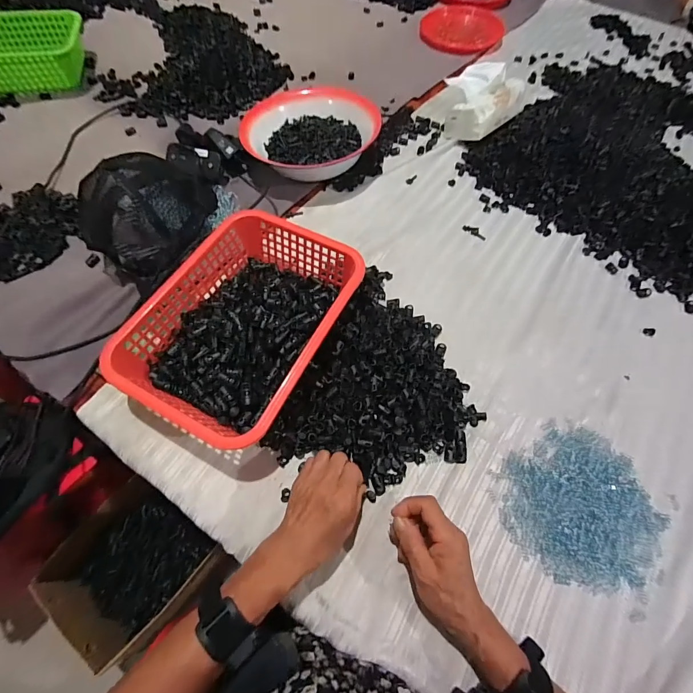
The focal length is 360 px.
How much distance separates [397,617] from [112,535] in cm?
65.4

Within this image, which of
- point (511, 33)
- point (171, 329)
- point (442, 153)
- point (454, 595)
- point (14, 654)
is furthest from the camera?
point (14, 654)

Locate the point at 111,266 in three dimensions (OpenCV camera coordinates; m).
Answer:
(-0.361, -0.122, 0.562)

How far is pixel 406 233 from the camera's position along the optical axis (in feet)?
2.026

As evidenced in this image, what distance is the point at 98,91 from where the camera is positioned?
80.3cm

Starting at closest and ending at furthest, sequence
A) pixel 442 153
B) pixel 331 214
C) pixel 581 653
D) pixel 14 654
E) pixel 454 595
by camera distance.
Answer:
pixel 454 595
pixel 581 653
pixel 331 214
pixel 442 153
pixel 14 654

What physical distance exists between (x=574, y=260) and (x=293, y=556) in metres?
0.605

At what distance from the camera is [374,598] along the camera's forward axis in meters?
0.374

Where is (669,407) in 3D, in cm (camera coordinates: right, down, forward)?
(42.8, 8.1, 46.7)

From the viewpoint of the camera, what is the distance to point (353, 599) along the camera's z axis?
37.3 centimetres

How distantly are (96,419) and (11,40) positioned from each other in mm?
907

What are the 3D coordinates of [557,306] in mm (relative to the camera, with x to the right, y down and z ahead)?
(324, -61, 548)

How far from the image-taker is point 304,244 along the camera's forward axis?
0.516 m

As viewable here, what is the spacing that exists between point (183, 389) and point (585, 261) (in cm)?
64.7

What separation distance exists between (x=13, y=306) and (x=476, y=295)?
0.682 metres

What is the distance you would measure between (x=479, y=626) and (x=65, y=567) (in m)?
0.777

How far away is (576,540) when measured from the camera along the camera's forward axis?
39.7cm

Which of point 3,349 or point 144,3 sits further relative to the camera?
point 144,3

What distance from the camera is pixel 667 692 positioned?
349 mm

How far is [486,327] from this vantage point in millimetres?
537

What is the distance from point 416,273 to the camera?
58.7cm

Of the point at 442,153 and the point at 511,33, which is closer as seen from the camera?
the point at 442,153

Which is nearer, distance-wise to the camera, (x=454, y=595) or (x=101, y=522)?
(x=454, y=595)
